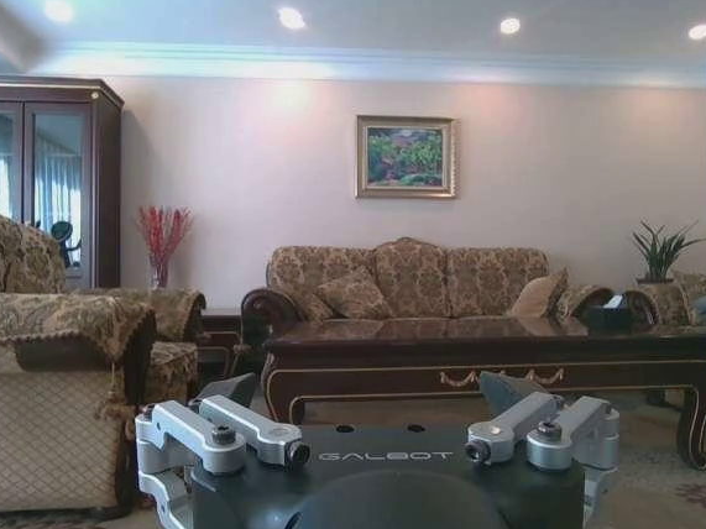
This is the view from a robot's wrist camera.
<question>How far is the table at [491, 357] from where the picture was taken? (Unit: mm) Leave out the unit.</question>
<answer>1756</answer>
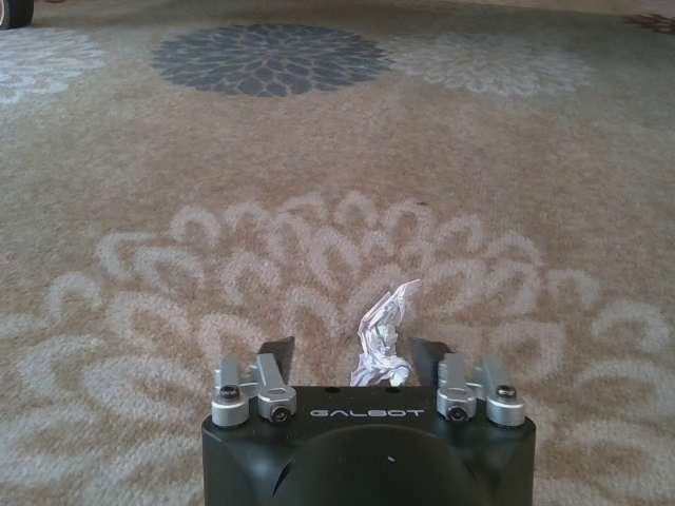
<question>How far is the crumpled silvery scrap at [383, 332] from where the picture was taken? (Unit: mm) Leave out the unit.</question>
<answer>229</answer>
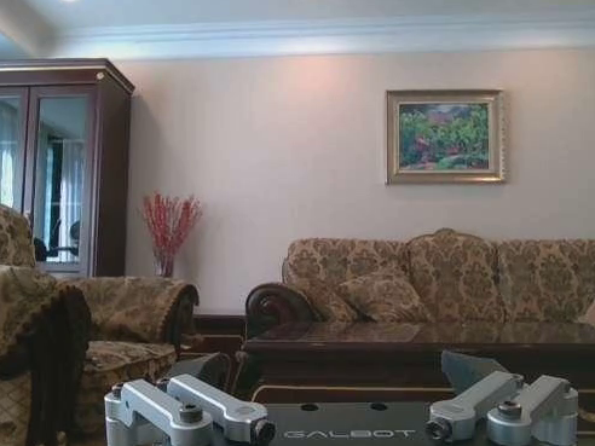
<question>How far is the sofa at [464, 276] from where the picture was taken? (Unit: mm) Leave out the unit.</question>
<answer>2827</answer>
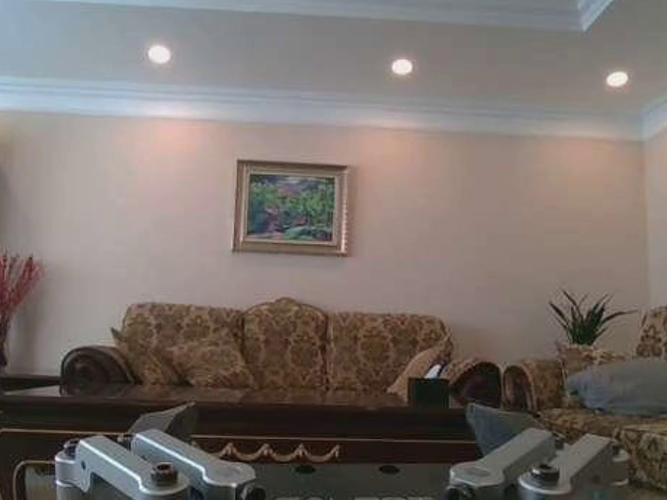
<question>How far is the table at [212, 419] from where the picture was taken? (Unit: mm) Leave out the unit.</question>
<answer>1713</answer>
